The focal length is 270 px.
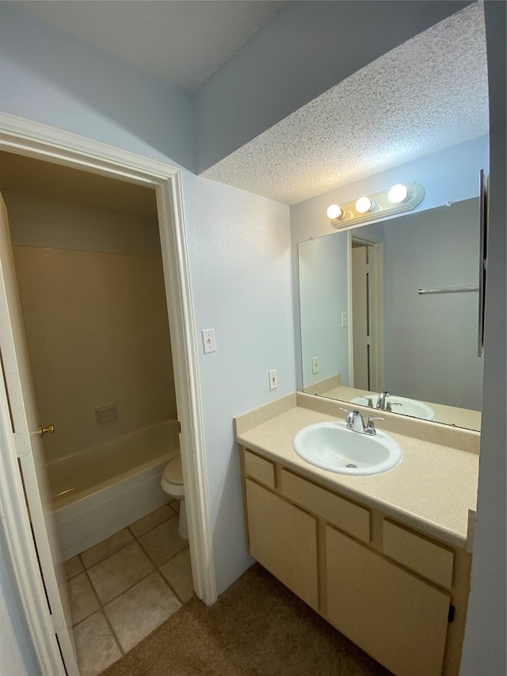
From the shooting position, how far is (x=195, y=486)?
134cm

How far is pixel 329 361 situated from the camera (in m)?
1.73

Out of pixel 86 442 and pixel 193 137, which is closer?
pixel 193 137

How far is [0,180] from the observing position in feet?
5.60

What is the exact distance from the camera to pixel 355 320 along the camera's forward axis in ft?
5.27

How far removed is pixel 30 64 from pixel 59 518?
2183 mm

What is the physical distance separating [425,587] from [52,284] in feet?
9.05

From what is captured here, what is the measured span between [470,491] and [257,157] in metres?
1.46

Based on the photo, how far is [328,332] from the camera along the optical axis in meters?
1.73

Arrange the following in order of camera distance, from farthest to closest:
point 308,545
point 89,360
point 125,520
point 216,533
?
point 89,360 → point 125,520 → point 216,533 → point 308,545

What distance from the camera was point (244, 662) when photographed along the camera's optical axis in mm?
1175

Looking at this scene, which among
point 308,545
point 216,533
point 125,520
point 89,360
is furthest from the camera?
point 89,360

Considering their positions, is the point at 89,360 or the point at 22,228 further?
the point at 89,360

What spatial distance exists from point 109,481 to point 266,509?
1.23 meters

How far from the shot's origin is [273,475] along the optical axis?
130cm

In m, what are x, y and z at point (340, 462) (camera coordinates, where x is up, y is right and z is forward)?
(-0.62, 0.43, 1.37)

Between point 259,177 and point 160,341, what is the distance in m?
1.96

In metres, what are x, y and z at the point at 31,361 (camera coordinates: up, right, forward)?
(-0.18, -1.65, 2.04)

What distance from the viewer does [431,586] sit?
860 mm

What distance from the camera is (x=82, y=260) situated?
2.29 metres

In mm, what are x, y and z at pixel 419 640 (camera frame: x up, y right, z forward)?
(-1010, 554, 915)

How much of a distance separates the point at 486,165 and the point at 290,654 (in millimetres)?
2184
